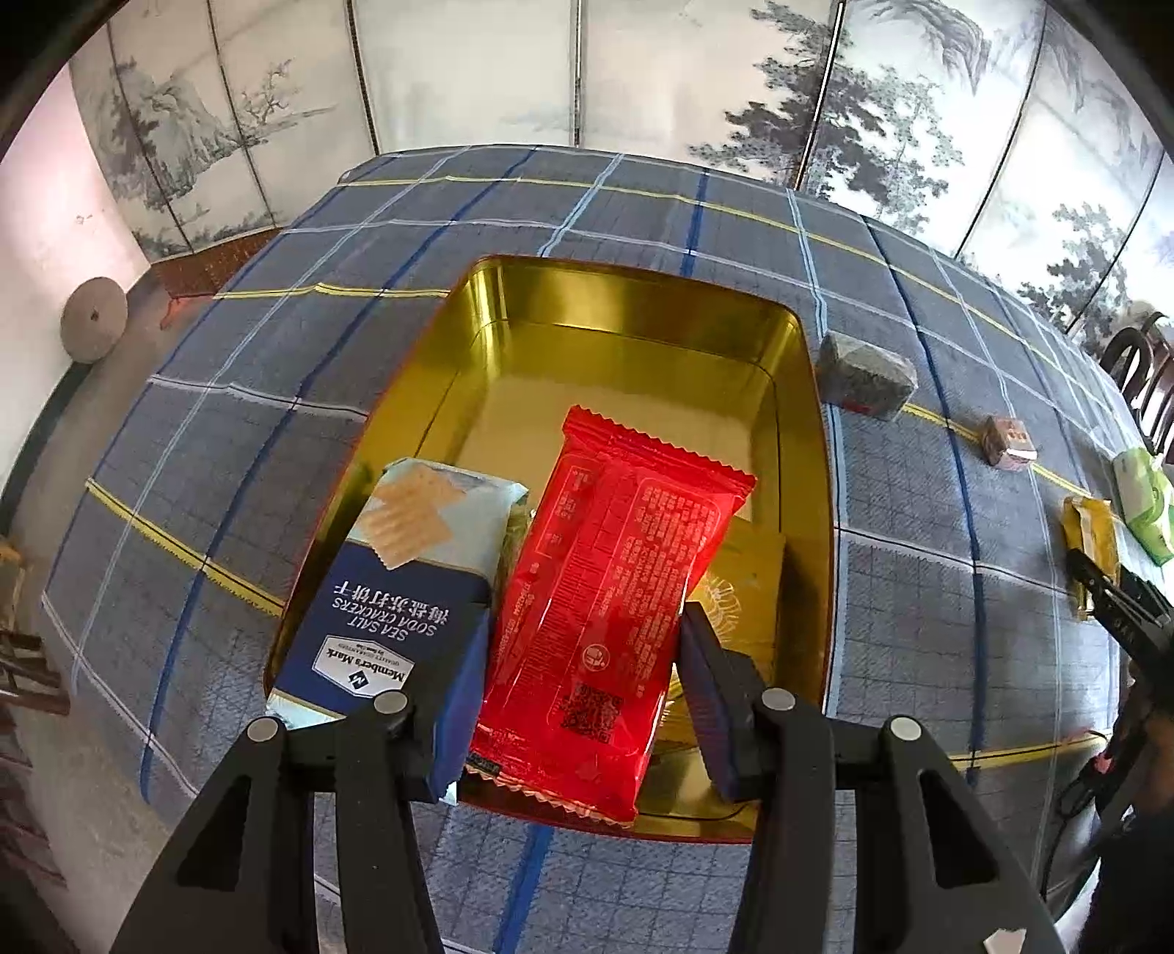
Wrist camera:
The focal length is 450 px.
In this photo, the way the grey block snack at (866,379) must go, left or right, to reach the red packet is left.
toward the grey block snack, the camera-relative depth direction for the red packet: farther
